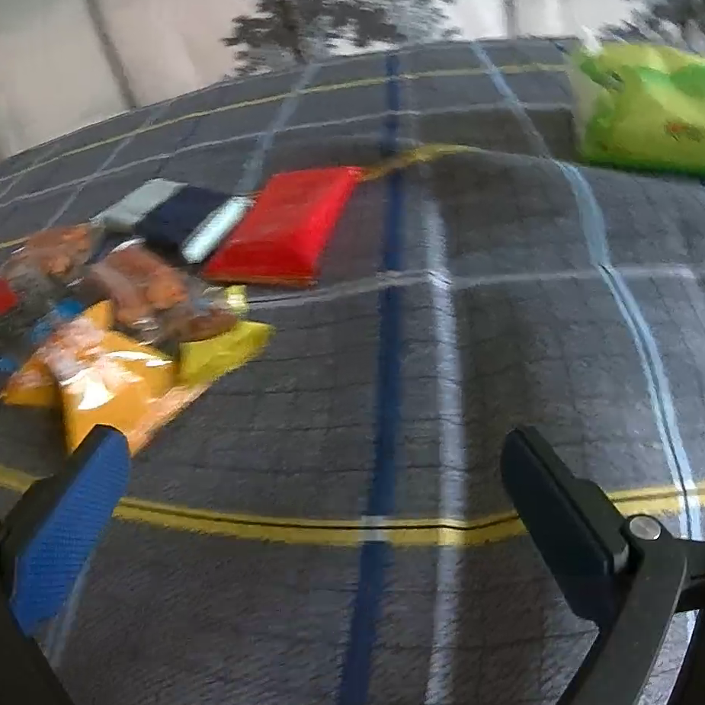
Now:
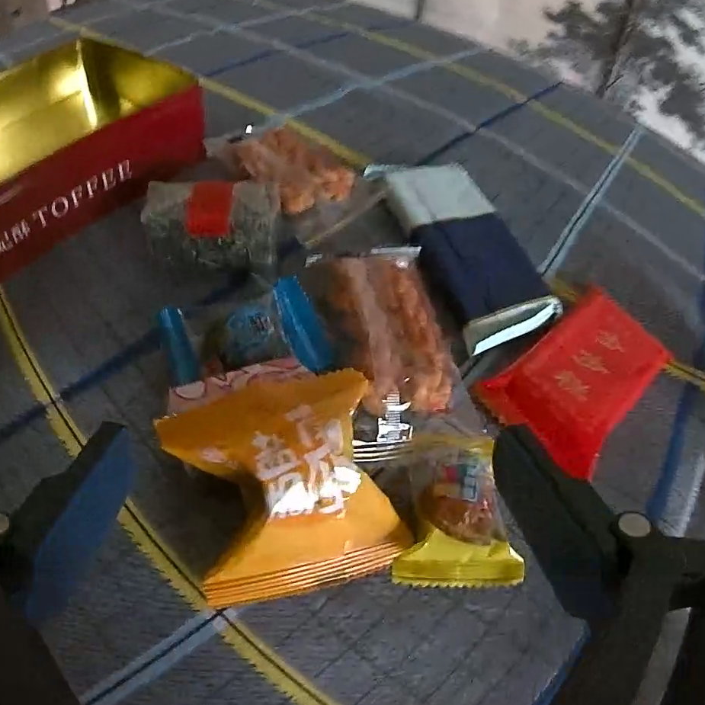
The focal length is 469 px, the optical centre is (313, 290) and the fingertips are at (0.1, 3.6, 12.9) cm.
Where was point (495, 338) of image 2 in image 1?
[198, 241]
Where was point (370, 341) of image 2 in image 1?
[113, 288]
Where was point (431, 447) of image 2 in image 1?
[176, 315]
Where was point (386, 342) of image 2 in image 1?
[124, 283]
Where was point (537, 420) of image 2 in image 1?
[255, 261]
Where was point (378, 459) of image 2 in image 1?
[148, 341]
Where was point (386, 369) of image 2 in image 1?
[128, 294]
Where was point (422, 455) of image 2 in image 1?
[173, 322]
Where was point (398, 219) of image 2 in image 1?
[121, 231]
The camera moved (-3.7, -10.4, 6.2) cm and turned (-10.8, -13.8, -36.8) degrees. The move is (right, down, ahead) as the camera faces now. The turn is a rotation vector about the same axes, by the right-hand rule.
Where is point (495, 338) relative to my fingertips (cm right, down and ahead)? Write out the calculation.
Match in image 1: (198, 241)
Lens distortion: small
With the camera's turn undone = (198, 241) rotated by (10.8, 13.8, 36.8) degrees = (385, 130)
Shift in y = 130 − 338 = -208 px
Pixels from centre = 130 − 290 = -160 px
Depth = (focal length × move down − pixels from centre × move ahead) ÷ shift = (469 × (-10.4) − (-160) × 6.2) ÷ (-208) = (-4877.6 − (-992)) ÷ (-208) = -3885.6 ÷ (-208) = 18.7 cm
Right of the camera ≈ 7.7 cm
Down from the camera ≈ 2.0 cm
From the fingertips = (right, down, depth) − fingertips = (7.7, 2.0, 18.7) − (0.1, 3.6, 12.9) = (7.6, -1.6, 5.8) cm
Would closing now pinch that exact spot? no
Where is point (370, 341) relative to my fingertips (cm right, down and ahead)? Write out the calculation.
Match in image 1: (113, 288)
Lens distortion: small
With the camera's turn undone = (113, 288) rotated by (10.8, 13.8, 36.8) degrees = (291, 124)
Shift in y = 124 − 341 = -217 px
Pixels from centre = 124 − 290 = -166 px
Depth = (focal length × move down − pixels from centre × move ahead) ÷ shift = (469 × (-10.4) − (-166) × 6.2) ÷ (-217) = (-4877.6 − (-1029.2)) ÷ (-217) = -3848.4 ÷ (-217) = 17.7 cm
Right of the camera = (x − centre x) × depth ÷ focal length = (370 − 313) × 17.7 ÷ 469 = 2.2 cm
Down from the camera = (y − centre y) × depth ÷ focal length = (341 − 290) × 17.7 ÷ 469 = 1.9 cm
From the fingertips = (right, down, depth) − fingertips = (2.2, 1.9, 17.7) − (0.1, 3.6, 12.9) = (2.1, -1.7, 4.8) cm
Would closing now pinch that exact spot? no
